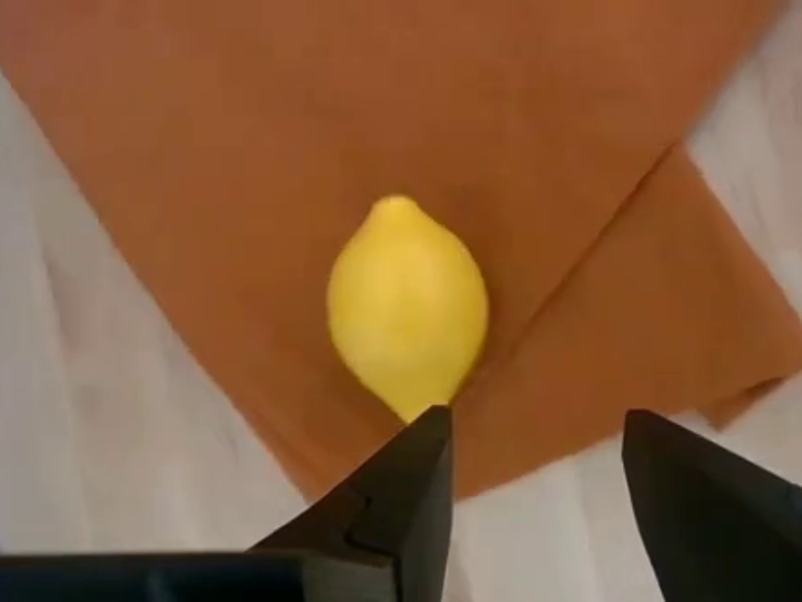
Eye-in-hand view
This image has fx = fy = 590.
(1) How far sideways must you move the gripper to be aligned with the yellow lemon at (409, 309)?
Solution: left 0.028 m
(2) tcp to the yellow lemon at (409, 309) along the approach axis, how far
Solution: 0.050 m
